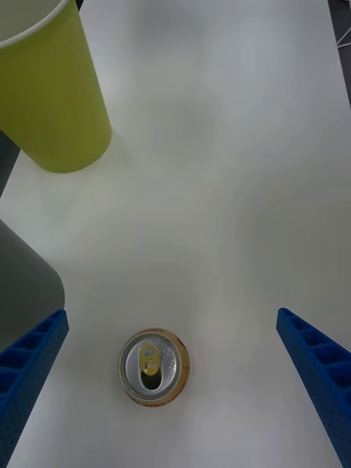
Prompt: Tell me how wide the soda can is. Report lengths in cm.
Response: roughly 6.1 cm

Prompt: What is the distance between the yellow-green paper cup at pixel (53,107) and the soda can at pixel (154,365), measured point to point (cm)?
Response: That's roughly 35.1 cm.

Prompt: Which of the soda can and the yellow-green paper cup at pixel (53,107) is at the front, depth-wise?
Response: It looks like the soda can is nearer.

